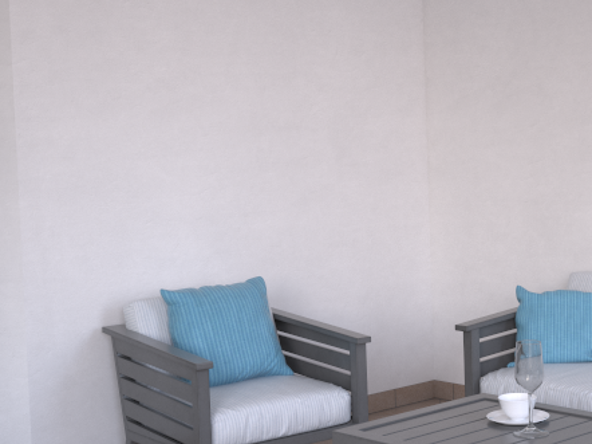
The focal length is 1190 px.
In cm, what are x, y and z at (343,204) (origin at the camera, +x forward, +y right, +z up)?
(591, 24, 9)

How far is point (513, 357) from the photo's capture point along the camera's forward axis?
520 cm

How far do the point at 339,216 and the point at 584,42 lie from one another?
4.81 feet

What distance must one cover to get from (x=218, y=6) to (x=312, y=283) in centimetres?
140

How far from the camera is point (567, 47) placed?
18.0ft

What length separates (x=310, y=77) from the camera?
576 cm

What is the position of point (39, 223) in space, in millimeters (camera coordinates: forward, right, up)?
(4917, -1029, -4)

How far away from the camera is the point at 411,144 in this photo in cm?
619

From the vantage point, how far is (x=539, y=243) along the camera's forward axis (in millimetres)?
5702

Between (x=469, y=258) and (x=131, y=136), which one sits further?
(x=469, y=258)

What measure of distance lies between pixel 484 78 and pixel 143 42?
1.75 m

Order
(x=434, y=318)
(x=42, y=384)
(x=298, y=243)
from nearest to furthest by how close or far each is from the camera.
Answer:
(x=42, y=384), (x=298, y=243), (x=434, y=318)

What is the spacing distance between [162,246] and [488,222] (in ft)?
5.56

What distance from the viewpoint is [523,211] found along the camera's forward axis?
5768 millimetres

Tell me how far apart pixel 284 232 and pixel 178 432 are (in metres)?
1.39

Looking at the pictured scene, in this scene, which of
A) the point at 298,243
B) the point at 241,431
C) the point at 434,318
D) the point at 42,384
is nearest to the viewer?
the point at 241,431

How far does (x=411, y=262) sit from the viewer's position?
20.4 feet

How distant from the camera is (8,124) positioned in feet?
15.9

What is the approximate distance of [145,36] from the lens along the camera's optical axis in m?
5.19

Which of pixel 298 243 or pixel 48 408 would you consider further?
pixel 298 243

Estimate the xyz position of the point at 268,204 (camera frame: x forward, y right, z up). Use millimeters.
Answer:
(5623, -126, 82)

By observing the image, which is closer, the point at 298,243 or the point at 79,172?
the point at 79,172

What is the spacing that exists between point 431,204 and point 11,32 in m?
2.43
